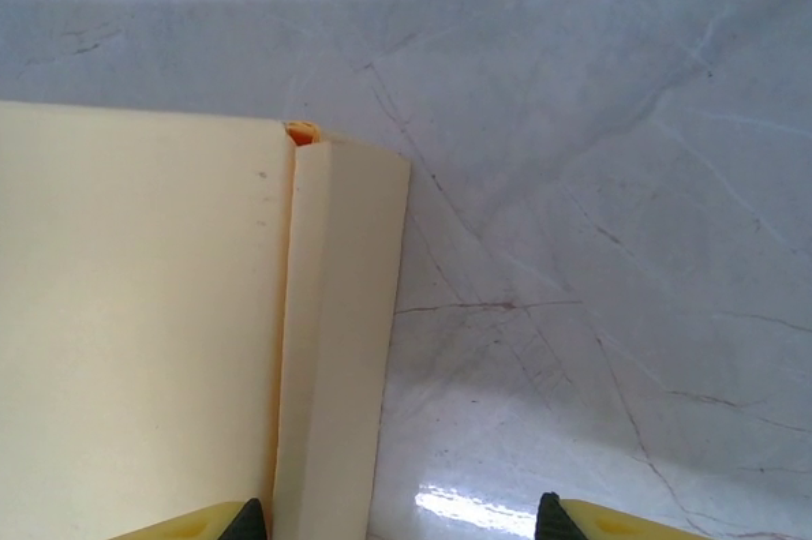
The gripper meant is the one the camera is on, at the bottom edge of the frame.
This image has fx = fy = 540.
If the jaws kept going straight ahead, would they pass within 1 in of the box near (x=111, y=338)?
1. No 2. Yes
1
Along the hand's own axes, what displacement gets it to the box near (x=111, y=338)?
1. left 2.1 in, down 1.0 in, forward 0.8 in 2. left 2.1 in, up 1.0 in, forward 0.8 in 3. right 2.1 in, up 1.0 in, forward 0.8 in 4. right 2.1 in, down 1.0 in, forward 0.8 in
2
